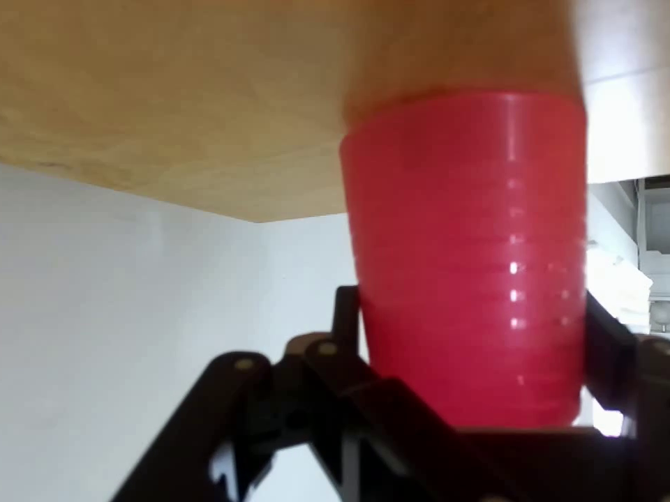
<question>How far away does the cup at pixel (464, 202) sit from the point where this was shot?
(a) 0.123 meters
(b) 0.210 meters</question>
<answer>a</answer>
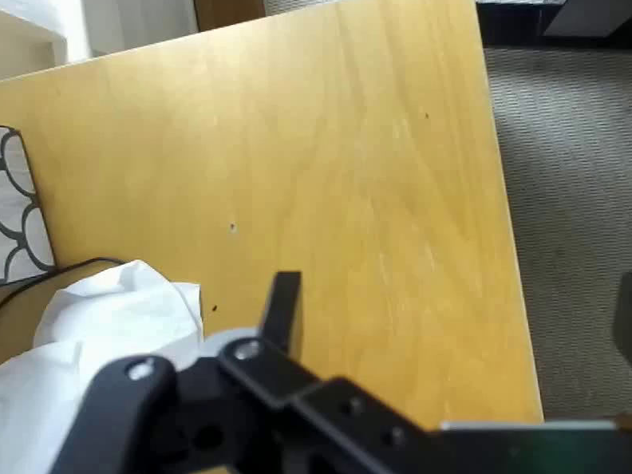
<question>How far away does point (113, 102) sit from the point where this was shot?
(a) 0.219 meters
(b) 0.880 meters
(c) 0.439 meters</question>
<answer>c</answer>
